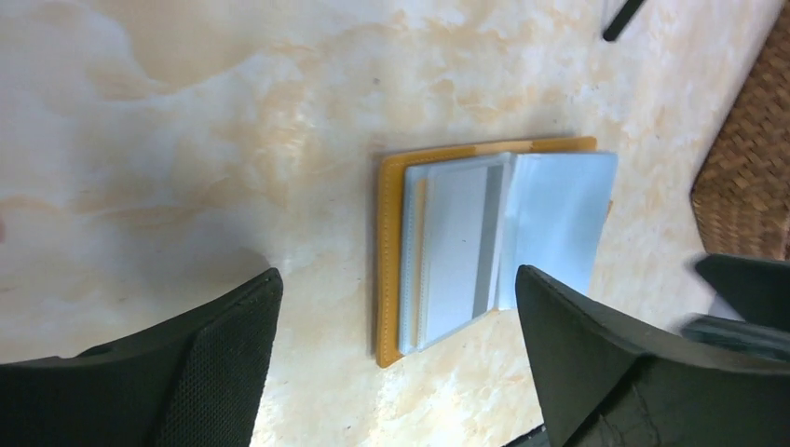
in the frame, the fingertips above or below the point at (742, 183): below
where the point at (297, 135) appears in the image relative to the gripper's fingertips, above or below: above
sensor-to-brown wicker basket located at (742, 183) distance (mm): 394
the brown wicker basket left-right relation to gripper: right
